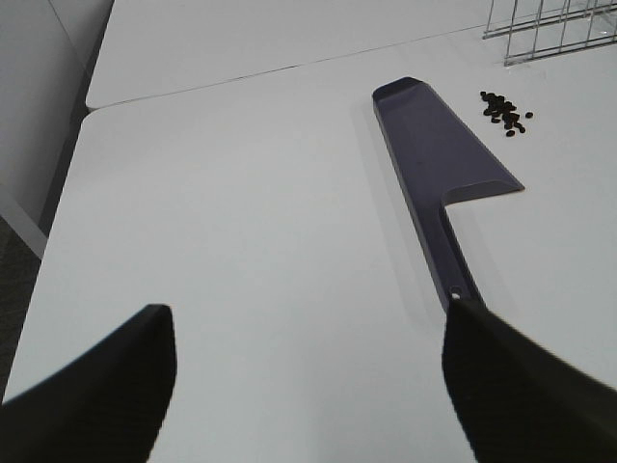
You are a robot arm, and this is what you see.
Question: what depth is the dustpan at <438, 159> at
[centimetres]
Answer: The distance between the lens and the dustpan at <438, 159> is 52.9 centimeters.

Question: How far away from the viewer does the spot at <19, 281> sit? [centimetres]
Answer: The camera is separated from the spot at <19, 281> by 144.3 centimeters.

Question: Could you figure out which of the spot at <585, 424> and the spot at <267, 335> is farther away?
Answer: For the spot at <585, 424> versus the spot at <267, 335>, the deeper object is the spot at <267, 335>.

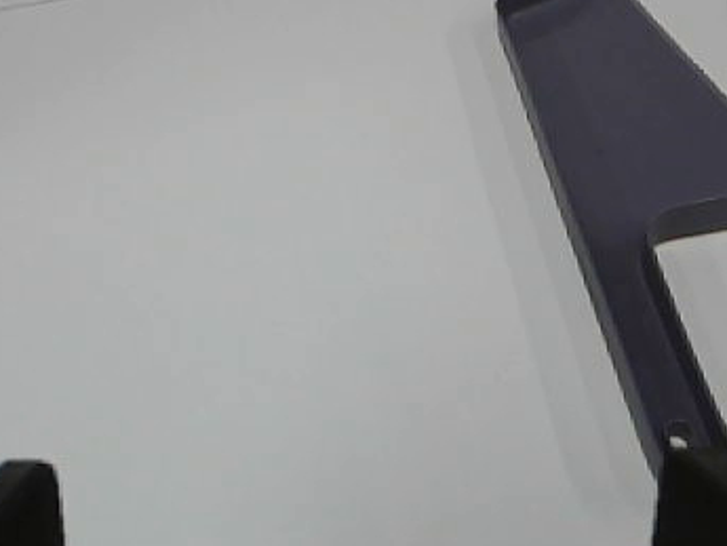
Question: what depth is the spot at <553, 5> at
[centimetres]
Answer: The distance between the lens and the spot at <553, 5> is 61.2 centimeters.

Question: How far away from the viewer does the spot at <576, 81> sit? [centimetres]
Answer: The camera is separated from the spot at <576, 81> by 56.6 centimeters.

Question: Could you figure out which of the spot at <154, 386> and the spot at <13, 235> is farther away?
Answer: For the spot at <154, 386> versus the spot at <13, 235>, the deeper object is the spot at <13, 235>.

